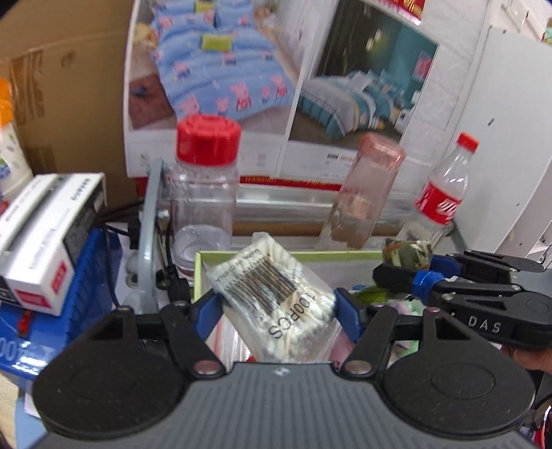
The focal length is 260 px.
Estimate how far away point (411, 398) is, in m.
0.044
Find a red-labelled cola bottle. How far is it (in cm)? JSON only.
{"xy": [443, 197], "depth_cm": 29.3}
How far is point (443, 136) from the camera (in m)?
0.404
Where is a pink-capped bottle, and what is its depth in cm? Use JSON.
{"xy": [366, 193], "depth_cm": 27.7}
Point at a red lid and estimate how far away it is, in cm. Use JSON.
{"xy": [208, 141], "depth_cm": 17.8}
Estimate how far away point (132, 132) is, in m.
0.247
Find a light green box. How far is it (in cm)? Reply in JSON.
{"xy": [311, 257], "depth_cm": 25.2}
